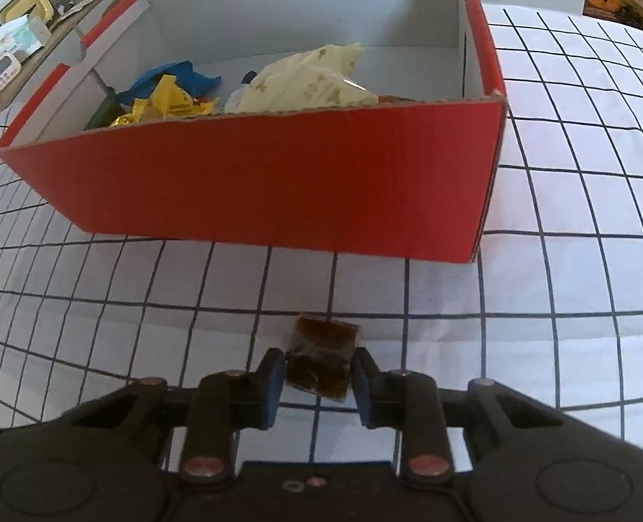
> What's the camera depth reading for the pale bag at <311, 80>? Round it.
It's 16 cm away.
> Which has more distance from the camera: the blue packet at <190, 79> or the red cardboard box at <274, 184>?
The blue packet sits farther back.
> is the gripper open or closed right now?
it's partly closed, with its fingers on either side of a small brown cube.
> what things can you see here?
red box, wrapped items, small brown cube, gripper, checked cloth
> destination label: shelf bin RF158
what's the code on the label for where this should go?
RF158
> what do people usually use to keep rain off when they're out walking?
an umbrella
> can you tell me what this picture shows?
a black gripper is at a small brown cube on a white checked cloth, in front of an open red cardboard box with a few wrapped items inside.
> What depth does the camera see the spot at pixel <19, 319> at? Round it.
Roughly 24 cm from the viewpoint.
